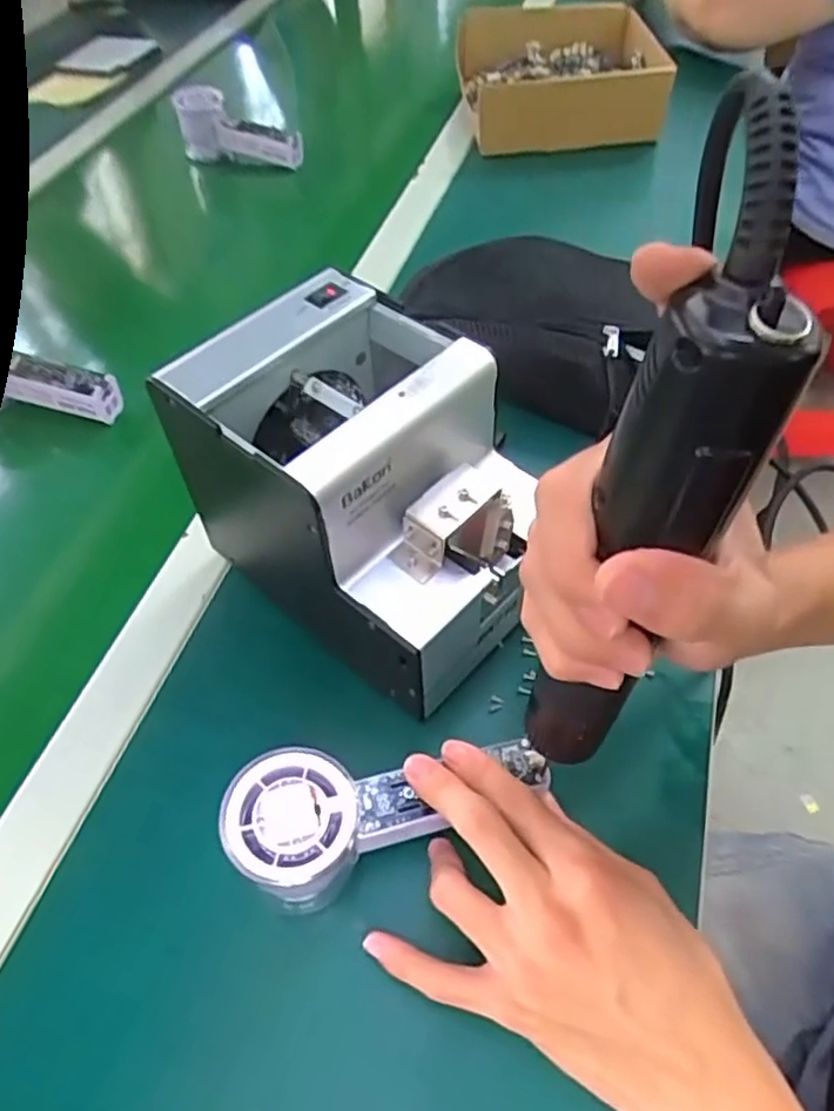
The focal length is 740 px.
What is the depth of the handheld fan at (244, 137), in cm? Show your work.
Opposite edges: (178, 126), (301, 136)
True size ≈ 13.8 cm
Size in the image = √((301 − 178)² + (136 − 126)²) = 123 px
Distance from the camera = focal length × true size / size in the image = 740 × 13.8 / 123 = 83.0 cm
